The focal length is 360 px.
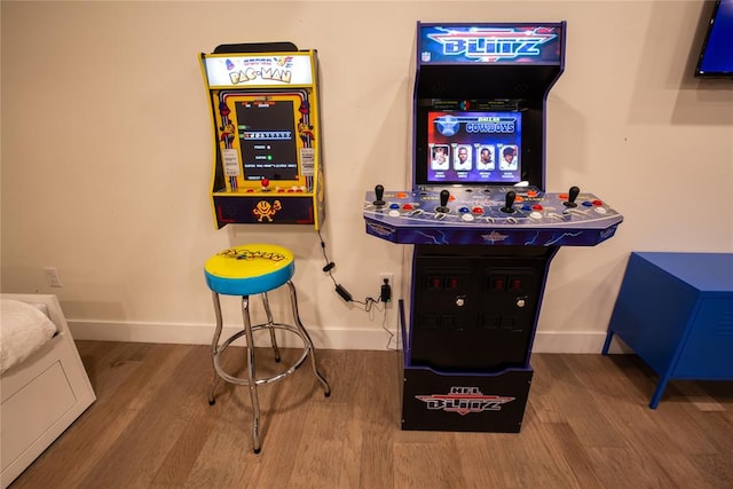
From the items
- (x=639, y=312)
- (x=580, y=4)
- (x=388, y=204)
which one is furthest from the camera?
(x=639, y=312)

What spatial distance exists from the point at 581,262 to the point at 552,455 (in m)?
0.98

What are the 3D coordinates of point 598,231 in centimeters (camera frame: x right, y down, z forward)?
(73, -4, 114)

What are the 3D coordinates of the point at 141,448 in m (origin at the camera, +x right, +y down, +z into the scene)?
(-0.97, 0.88, 1.56)

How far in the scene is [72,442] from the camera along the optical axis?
1.59 metres

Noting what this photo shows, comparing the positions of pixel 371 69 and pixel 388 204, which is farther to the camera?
pixel 371 69

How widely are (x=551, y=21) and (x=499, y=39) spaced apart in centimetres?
53

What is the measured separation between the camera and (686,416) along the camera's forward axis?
5.61ft

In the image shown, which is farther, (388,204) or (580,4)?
(580,4)

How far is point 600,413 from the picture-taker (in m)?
1.73

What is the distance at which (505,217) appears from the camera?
119cm

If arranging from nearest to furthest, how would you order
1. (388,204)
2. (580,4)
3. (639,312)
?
(388,204) < (580,4) < (639,312)

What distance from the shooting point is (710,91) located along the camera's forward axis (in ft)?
5.44

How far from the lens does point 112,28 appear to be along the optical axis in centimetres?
167

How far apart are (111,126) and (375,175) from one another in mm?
1354

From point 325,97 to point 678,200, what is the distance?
5.98 ft

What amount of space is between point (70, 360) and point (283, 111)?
4.90 ft

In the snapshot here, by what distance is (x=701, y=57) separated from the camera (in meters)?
1.54

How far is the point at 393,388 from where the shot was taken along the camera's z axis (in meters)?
1.89

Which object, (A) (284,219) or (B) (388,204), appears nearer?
(B) (388,204)

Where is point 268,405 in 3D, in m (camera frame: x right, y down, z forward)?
(-0.48, 0.79, 1.78)

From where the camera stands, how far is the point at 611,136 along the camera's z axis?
174 cm

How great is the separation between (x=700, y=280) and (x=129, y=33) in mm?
2787
